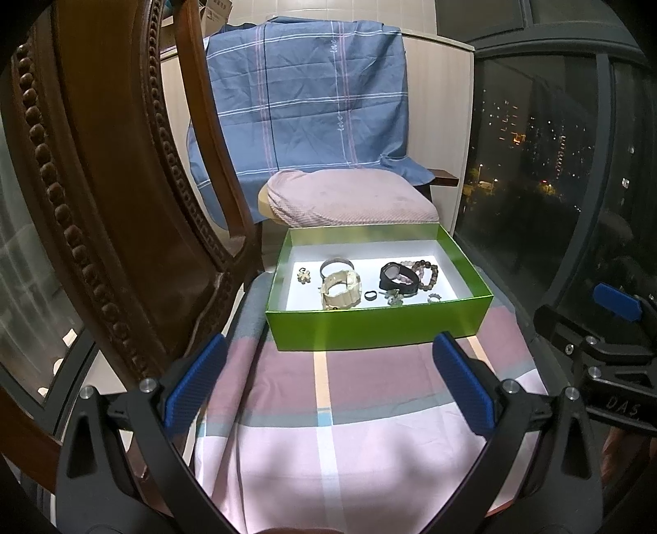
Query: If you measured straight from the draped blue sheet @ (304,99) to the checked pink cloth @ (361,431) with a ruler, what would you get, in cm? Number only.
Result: 107.7
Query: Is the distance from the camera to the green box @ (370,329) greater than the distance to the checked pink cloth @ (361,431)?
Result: Yep
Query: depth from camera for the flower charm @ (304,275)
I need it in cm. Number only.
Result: 41.7
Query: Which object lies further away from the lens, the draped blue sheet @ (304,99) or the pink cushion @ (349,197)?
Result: draped blue sheet
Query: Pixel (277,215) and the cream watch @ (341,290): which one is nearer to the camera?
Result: cream watch @ (341,290)
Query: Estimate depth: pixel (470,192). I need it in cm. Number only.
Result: 113.8
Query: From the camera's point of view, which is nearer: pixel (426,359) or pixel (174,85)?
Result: pixel (426,359)
